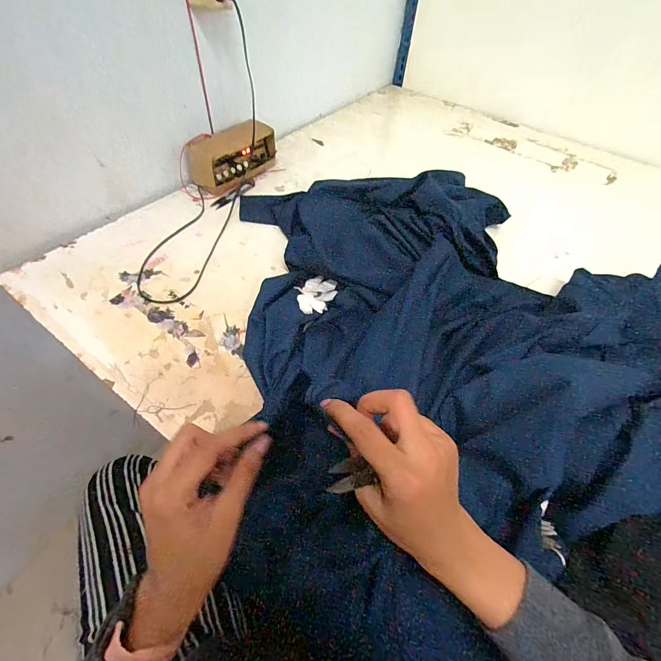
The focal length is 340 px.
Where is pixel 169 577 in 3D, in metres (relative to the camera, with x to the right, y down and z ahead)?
(-0.113, 0.173, 0.238)

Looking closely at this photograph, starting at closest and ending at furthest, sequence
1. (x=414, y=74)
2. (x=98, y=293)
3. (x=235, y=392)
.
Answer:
1. (x=235, y=392)
2. (x=98, y=293)
3. (x=414, y=74)

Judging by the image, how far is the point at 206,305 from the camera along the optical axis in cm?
51.9

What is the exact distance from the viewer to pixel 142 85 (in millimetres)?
560

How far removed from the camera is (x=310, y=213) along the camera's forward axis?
61.5 cm

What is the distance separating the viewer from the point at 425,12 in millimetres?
951

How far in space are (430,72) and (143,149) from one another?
91.9 centimetres

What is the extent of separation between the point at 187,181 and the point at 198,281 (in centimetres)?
27.2

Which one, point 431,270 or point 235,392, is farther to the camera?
point 431,270

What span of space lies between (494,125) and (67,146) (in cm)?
101.8

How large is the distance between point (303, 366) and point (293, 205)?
34.4cm

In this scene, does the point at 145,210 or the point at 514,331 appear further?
the point at 145,210

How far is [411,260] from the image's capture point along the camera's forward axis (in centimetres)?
54.0

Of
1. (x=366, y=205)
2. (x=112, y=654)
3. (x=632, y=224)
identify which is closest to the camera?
(x=112, y=654)

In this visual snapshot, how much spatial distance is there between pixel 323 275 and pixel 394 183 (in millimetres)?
253

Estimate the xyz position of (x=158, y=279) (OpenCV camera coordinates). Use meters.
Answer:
(-0.277, -0.082, 0.546)

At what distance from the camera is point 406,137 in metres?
0.896

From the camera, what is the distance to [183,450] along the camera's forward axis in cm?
24.6

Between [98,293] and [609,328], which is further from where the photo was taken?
[98,293]

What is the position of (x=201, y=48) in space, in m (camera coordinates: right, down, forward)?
(-0.225, -0.493, 0.593)

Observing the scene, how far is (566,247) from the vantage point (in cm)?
67.0

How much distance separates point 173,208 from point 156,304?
23.7cm

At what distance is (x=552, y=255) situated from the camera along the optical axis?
25.10 inches
